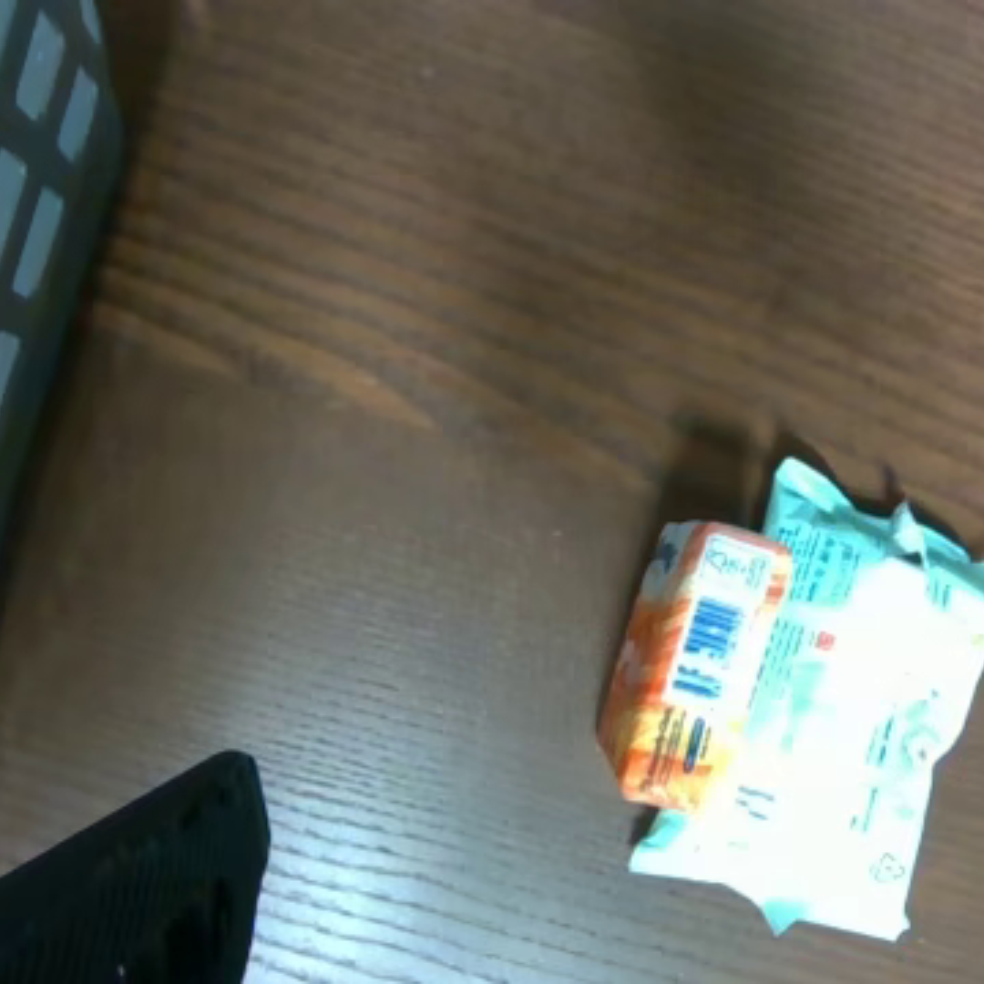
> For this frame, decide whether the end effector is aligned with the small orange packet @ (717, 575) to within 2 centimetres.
No
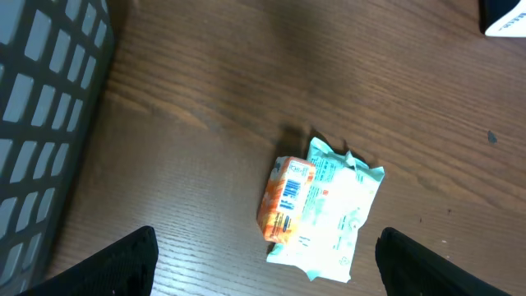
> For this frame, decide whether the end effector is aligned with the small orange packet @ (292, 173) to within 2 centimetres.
No
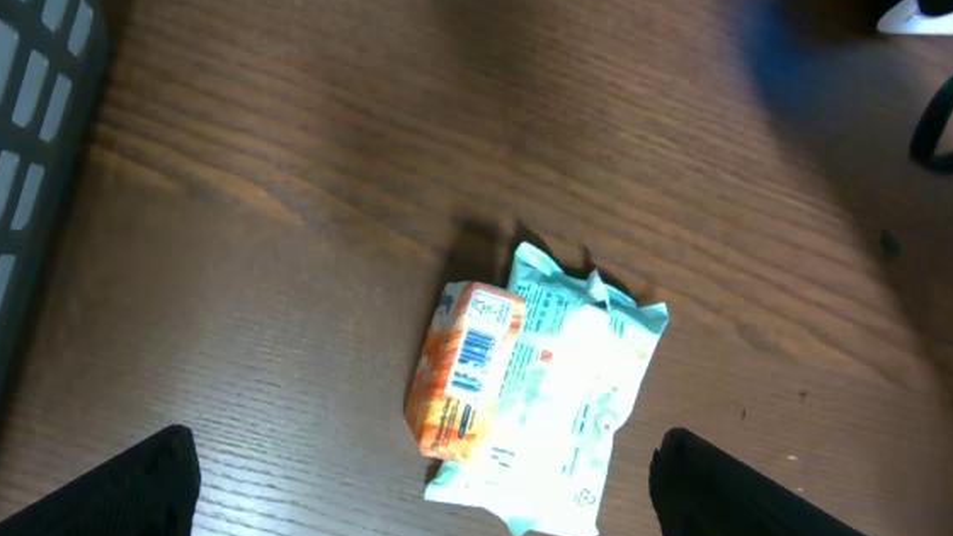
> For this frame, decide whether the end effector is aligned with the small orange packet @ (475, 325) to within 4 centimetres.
No
